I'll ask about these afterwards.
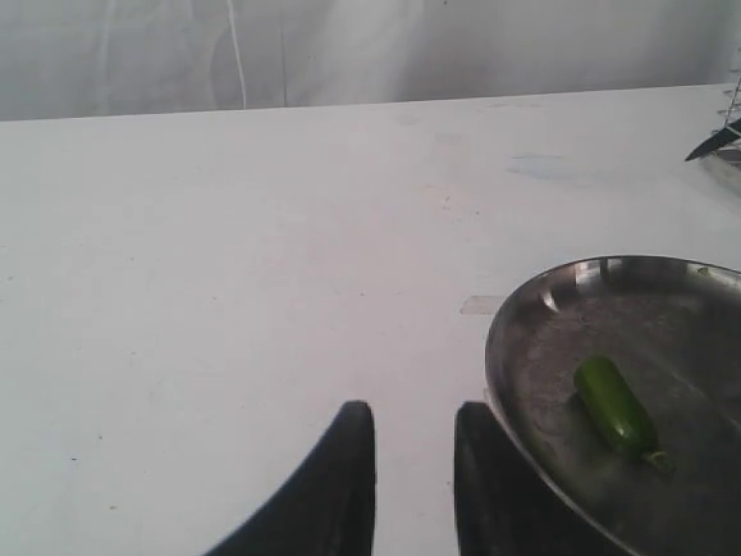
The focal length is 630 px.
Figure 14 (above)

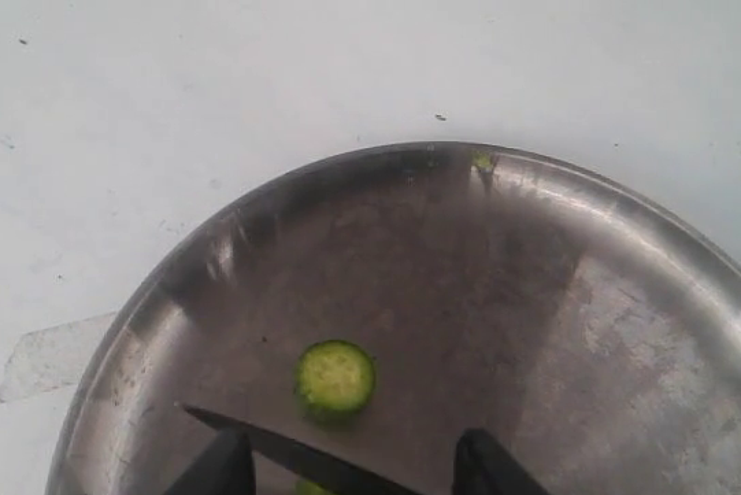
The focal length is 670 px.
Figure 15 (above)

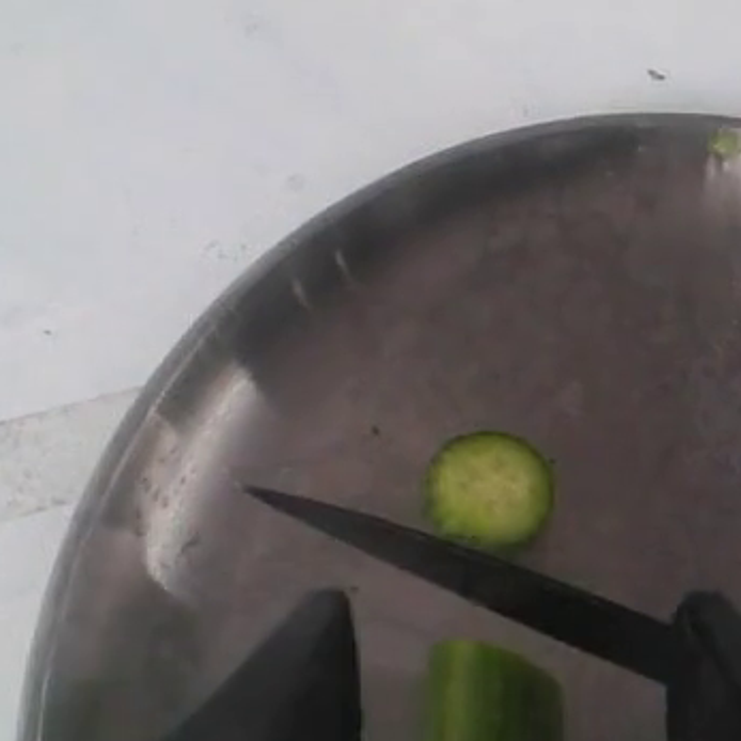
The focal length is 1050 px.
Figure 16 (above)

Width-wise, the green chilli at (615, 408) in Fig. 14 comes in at 26 millimeters.
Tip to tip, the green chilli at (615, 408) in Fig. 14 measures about 62 millimeters.
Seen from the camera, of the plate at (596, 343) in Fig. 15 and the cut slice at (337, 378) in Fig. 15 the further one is the plate.
